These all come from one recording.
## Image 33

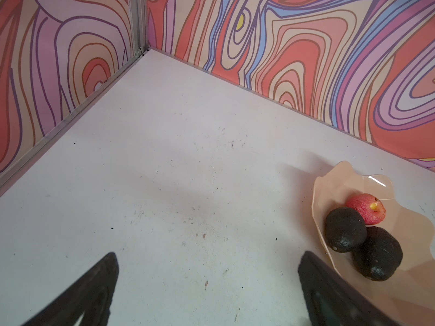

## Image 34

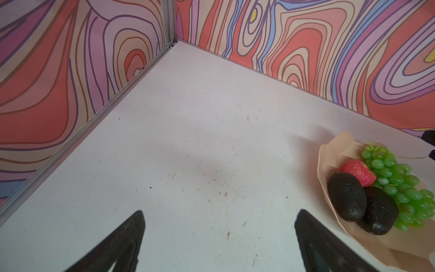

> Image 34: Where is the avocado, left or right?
right
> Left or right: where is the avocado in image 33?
right
